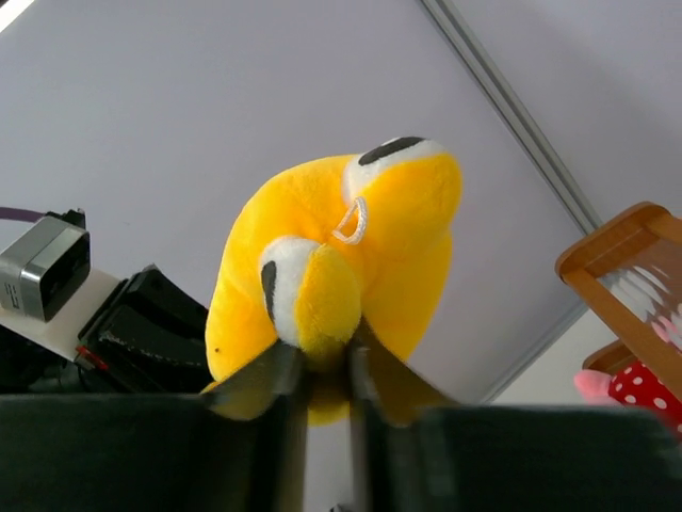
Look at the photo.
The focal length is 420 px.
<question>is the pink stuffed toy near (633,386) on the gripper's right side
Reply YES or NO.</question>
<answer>YES.</answer>
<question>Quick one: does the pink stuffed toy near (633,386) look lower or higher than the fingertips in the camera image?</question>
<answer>Lower.</answer>
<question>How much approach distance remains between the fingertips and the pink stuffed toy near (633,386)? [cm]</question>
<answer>About 6.4 cm.</answer>
